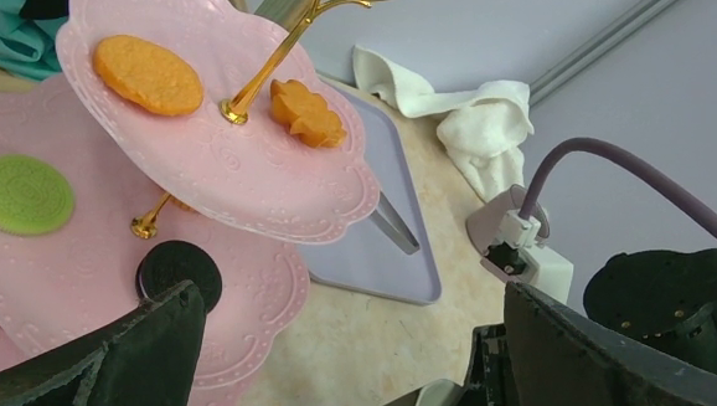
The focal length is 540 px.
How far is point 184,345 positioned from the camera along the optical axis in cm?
12.9

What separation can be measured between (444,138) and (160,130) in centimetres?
66.2

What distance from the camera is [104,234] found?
0.28 m

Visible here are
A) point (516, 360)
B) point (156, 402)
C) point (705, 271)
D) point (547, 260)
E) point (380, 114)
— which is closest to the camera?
point (156, 402)

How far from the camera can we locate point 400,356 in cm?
54.7

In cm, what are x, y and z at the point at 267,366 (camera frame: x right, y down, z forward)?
(-7.4, 13.4, 43.2)

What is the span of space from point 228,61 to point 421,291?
1.406 ft

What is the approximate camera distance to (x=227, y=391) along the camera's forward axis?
0.38m

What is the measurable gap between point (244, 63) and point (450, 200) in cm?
58.0

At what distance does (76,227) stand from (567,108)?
2.845ft

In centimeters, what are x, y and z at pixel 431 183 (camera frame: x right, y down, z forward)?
(10.7, -2.9, 79.4)

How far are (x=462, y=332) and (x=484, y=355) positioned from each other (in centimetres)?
31.6

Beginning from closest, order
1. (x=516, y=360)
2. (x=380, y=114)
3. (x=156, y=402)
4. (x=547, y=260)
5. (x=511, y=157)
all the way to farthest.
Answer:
(x=156, y=402)
(x=516, y=360)
(x=547, y=260)
(x=380, y=114)
(x=511, y=157)

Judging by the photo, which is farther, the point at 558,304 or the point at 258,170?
the point at 258,170

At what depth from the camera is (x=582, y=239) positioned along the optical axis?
0.90 metres

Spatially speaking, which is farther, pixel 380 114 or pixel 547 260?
pixel 380 114

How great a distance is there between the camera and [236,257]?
0.33 meters

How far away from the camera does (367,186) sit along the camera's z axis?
269 mm

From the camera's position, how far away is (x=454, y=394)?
363mm

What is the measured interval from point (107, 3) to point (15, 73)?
239 mm

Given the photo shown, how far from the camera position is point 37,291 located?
24.2 cm

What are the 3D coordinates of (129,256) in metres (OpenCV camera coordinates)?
(-0.123, 0.029, 0.285)
